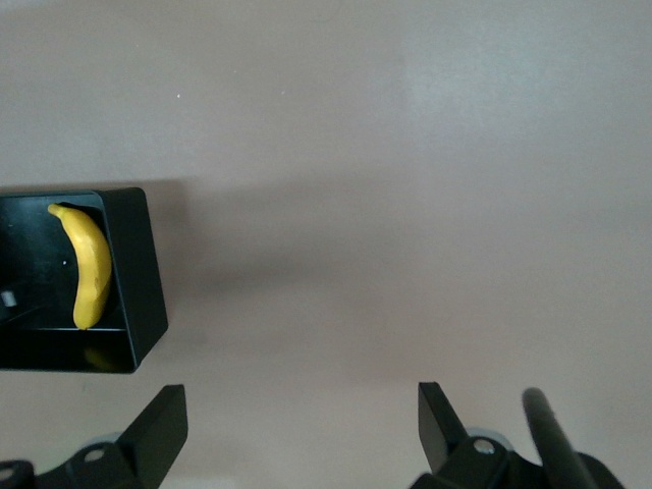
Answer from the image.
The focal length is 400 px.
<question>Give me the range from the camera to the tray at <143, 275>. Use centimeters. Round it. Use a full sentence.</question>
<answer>From the lens, the tray at <143, 275> is about 52 cm away.</answer>
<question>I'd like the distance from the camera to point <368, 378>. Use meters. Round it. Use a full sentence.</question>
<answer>The z-distance from the camera to point <368, 378> is 0.58 m.</answer>
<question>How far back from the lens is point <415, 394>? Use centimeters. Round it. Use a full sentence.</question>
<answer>Point <415, 394> is at a depth of 58 cm.</answer>
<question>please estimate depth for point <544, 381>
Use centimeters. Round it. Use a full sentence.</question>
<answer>From the lens, point <544, 381> is about 54 cm away.</answer>
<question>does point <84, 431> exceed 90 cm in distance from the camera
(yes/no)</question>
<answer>no</answer>
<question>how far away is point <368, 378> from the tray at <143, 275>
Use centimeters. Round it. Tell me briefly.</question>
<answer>Straight-line distance, the tray at <143, 275> to point <368, 378>: 35 cm.</answer>
